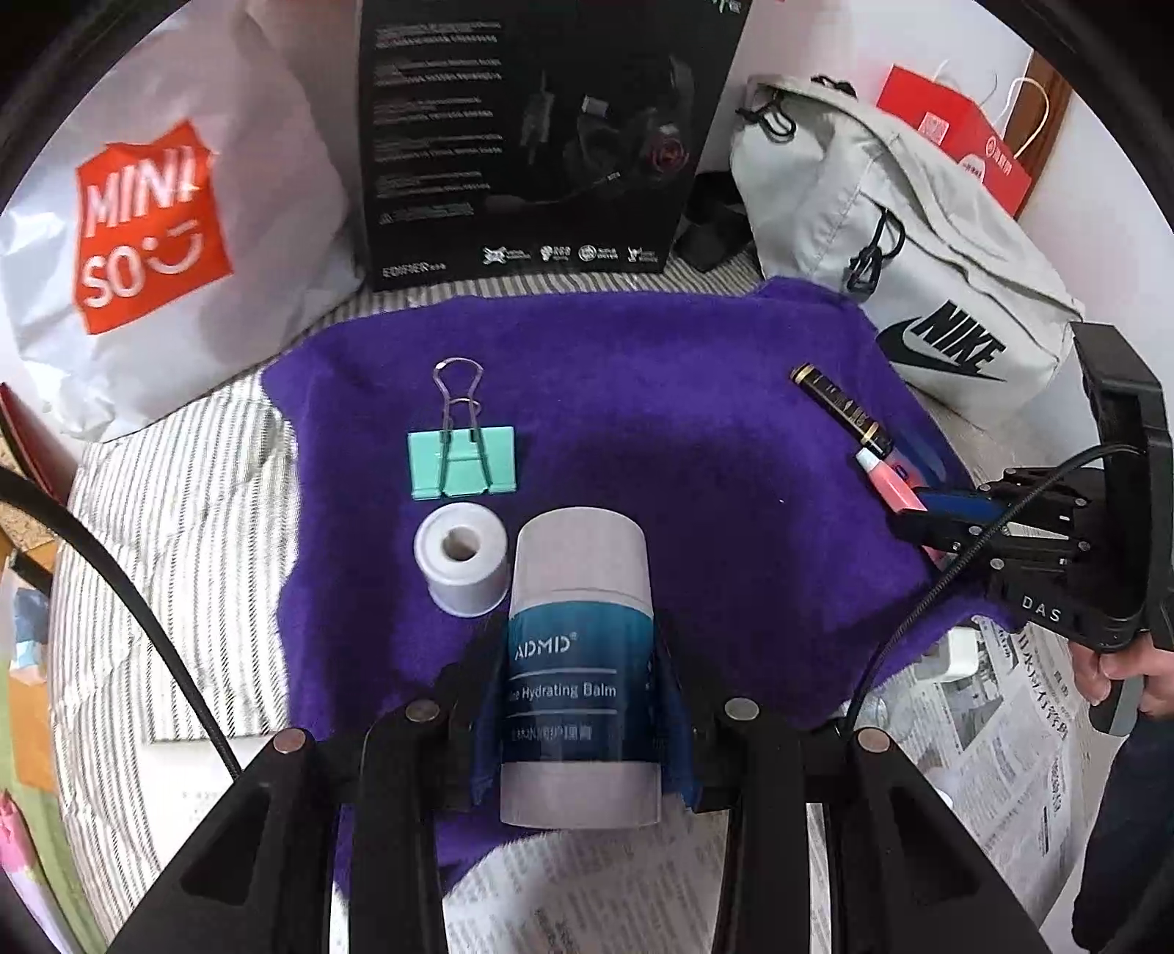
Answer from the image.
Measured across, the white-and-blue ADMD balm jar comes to 0.032 m.
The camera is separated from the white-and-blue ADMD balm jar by 0.080 m.
